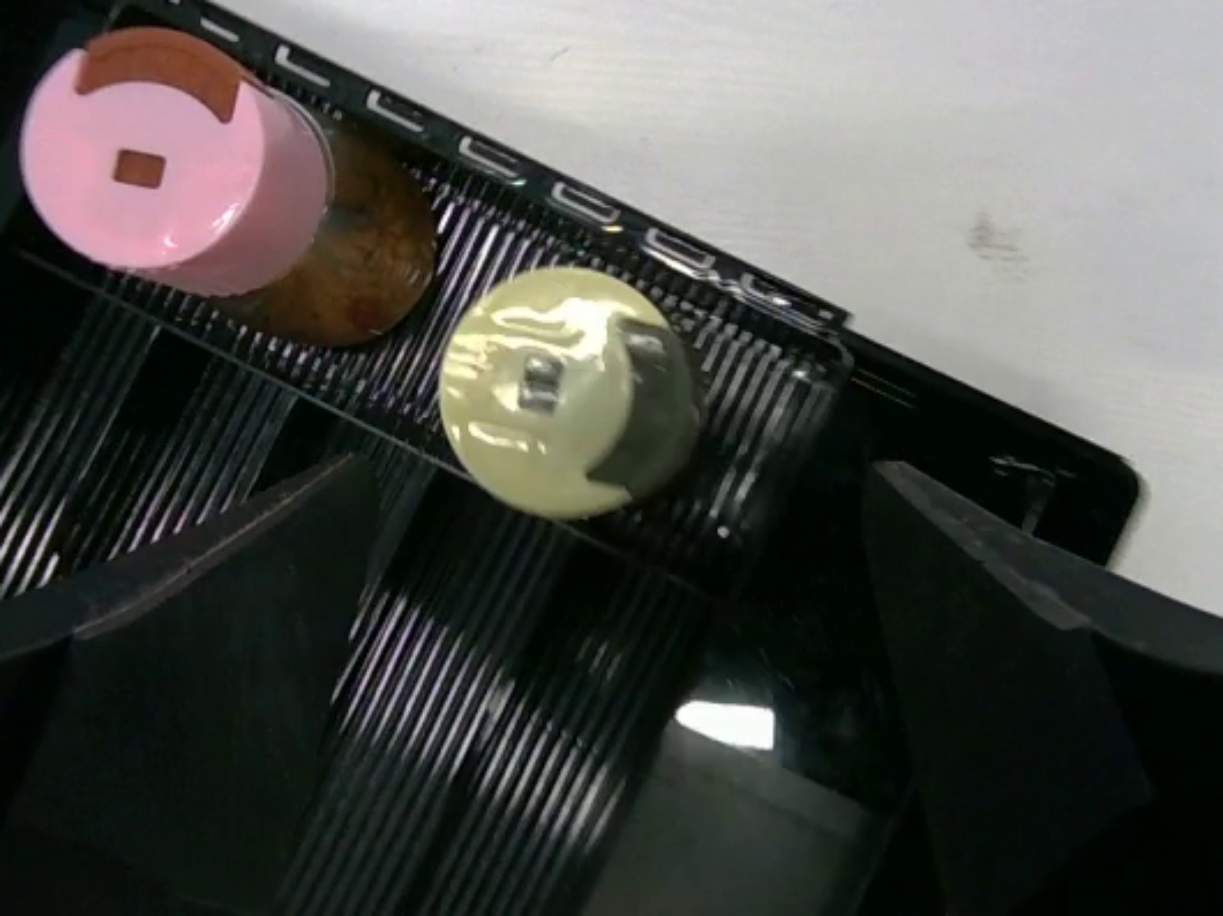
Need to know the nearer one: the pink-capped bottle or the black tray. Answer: pink-capped bottle
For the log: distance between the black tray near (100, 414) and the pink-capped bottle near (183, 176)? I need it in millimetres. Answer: 126
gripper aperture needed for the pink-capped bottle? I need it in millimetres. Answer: 42
